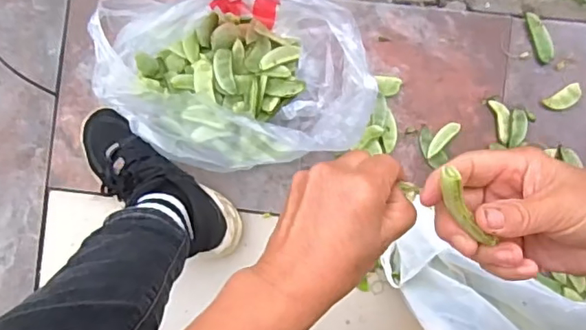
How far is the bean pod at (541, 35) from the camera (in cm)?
72.0
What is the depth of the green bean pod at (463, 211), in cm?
30.8
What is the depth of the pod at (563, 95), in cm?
72.4
